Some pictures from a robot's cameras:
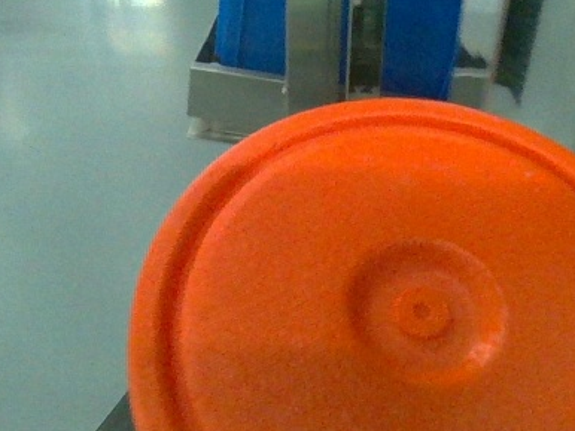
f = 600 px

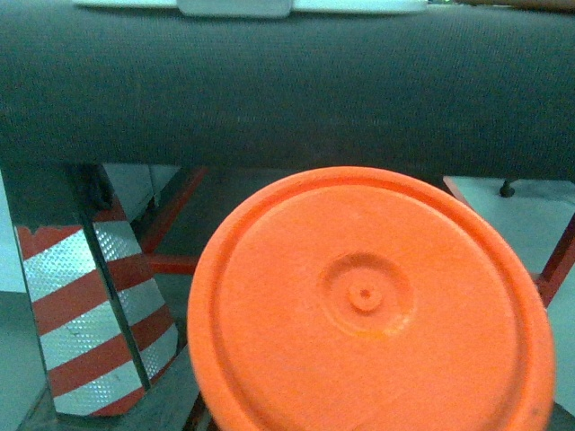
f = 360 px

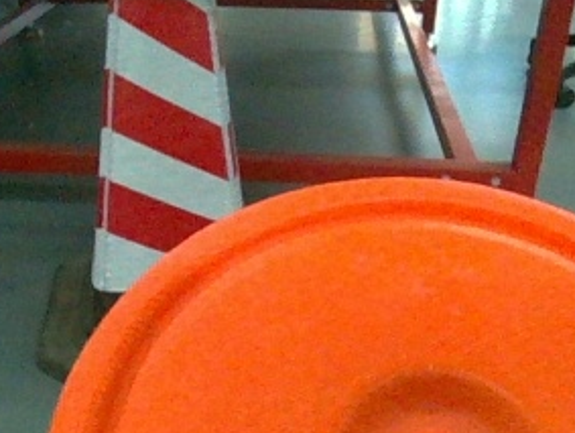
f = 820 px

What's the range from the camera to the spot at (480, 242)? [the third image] 68 mm
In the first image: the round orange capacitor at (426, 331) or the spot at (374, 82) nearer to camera The round orange capacitor at (426, 331)
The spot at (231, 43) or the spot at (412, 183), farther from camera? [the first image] The spot at (231, 43)
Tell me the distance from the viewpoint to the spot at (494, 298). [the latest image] 68 mm
